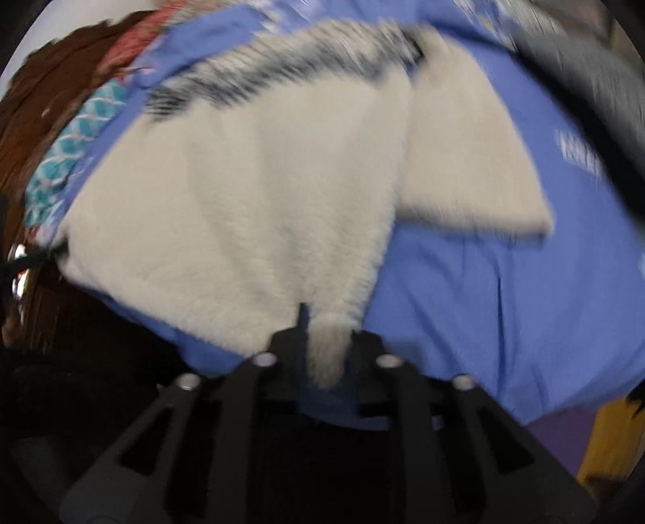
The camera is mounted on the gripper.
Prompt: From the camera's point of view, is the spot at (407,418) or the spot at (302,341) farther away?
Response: the spot at (302,341)

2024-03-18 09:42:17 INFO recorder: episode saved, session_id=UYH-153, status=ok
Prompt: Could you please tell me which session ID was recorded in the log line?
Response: The session ID in the log line is UYH-153.

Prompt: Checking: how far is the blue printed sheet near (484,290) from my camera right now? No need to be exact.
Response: 12 centimeters

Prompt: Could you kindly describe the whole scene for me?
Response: A fluffy cream-coloured piece of fabric with a dark grey patterned band lies on a blue cloth with some pale printing. Other fabrics, including teal-and-white and reddish ones, are at the upper left, near something brown. The black jaws of a gripper are at the bottom, and the picture is somewhat blurry.

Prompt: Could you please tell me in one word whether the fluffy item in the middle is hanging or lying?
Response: Lying

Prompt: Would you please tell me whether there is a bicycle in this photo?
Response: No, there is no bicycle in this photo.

